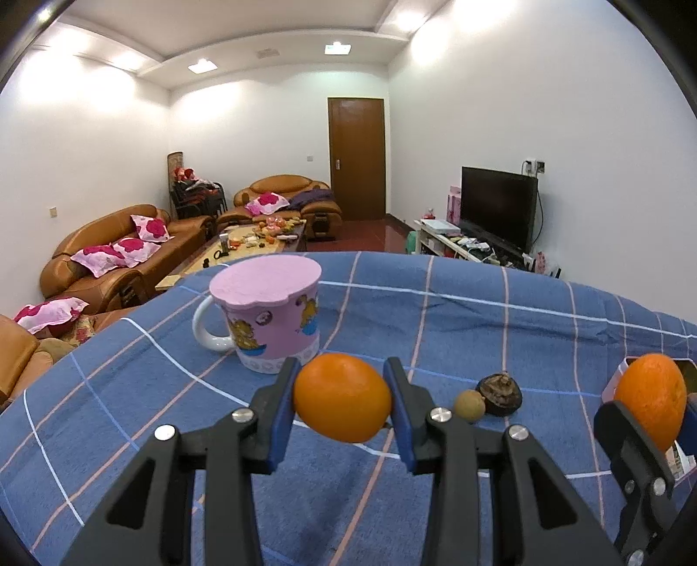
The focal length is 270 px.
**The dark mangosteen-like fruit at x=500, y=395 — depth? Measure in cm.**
17.0 cm

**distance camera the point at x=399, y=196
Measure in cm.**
366.2 cm

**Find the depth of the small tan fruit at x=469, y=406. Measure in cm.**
16.7 cm

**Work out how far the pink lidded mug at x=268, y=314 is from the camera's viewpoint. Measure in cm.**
20.0 cm

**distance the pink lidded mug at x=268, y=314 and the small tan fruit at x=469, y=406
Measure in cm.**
16.7 cm

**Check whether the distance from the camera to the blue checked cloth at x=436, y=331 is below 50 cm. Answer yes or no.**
yes

